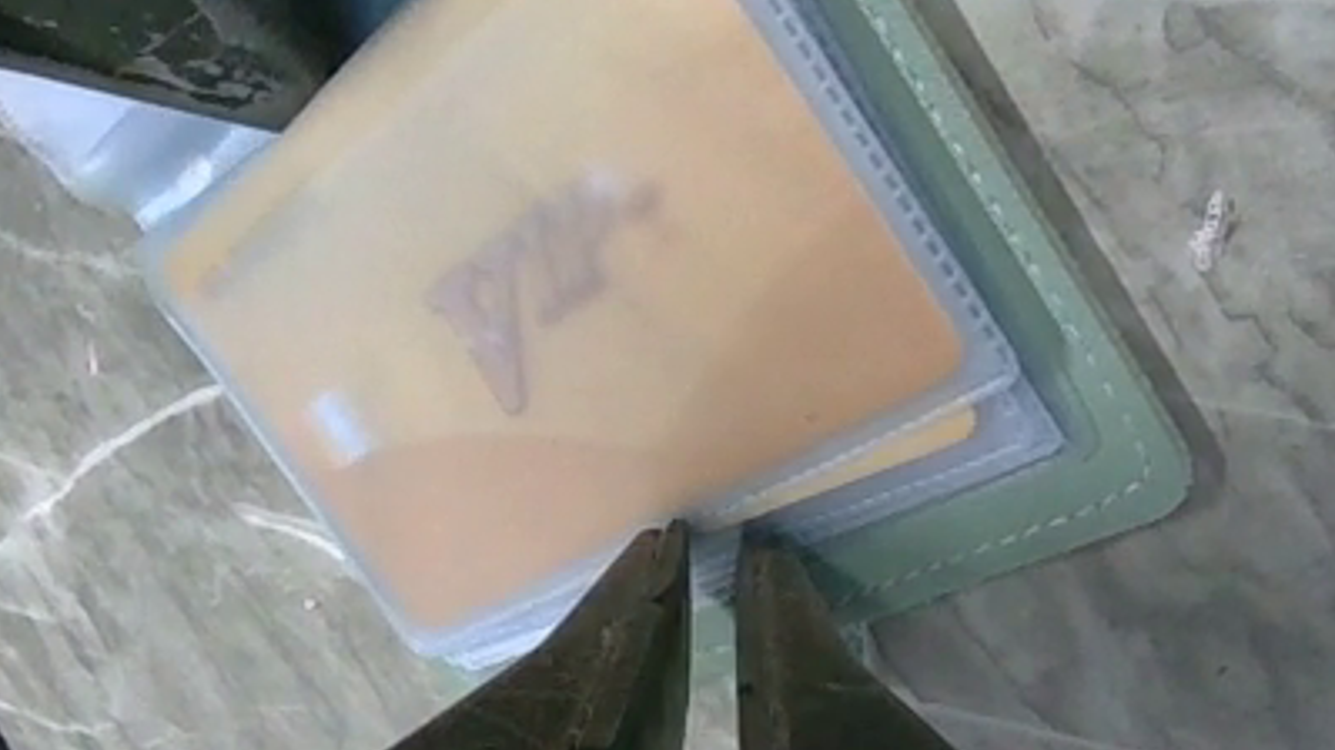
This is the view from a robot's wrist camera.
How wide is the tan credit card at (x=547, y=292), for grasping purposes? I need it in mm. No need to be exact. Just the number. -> 56
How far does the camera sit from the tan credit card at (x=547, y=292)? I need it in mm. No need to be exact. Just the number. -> 145
